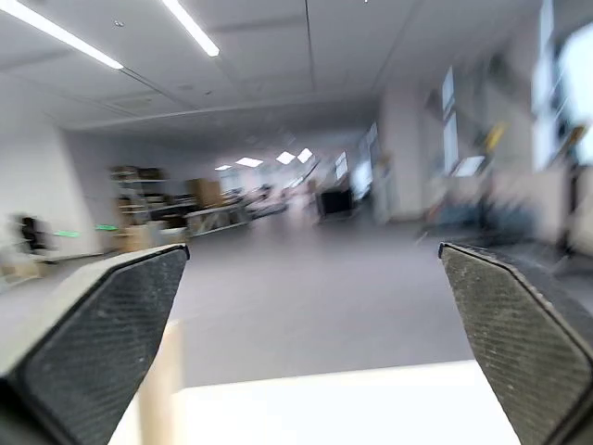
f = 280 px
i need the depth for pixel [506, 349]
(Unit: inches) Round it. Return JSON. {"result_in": 3}
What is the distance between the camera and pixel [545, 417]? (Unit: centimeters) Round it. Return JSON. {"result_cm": 6}
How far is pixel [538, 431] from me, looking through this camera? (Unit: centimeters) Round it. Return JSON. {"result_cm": 7}
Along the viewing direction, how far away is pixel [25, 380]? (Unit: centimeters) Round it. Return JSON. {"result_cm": 4}
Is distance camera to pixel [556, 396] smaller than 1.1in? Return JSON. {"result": false}
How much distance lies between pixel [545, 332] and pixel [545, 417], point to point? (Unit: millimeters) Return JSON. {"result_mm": 20}
